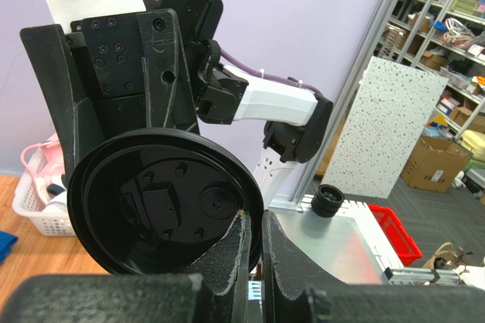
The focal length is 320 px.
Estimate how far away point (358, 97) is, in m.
2.376
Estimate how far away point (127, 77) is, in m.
0.212
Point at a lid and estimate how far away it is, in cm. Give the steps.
Location: (161, 189)
Opposite edges: (67, 204), (261, 196)
Size in the image = √((261 − 67)² + (204 − 196)²) = 194 px
True size ≈ 8.6 cm
Depth = focal length × true size ÷ size in the image = 320 × 8.6 ÷ 194 = 14.2 cm
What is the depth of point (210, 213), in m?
0.158
